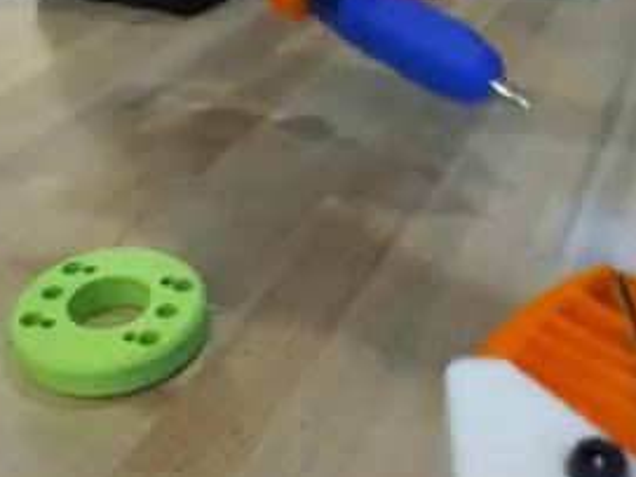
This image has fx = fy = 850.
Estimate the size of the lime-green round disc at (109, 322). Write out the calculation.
True size ≈ 8.4 cm
Edges: (15, 346), (204, 298)
Size in the image = √((204 − 15)² + (346 − 298)²) = 195 px
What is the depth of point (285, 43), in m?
0.691
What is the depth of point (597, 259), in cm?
47.6
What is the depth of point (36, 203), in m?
0.499
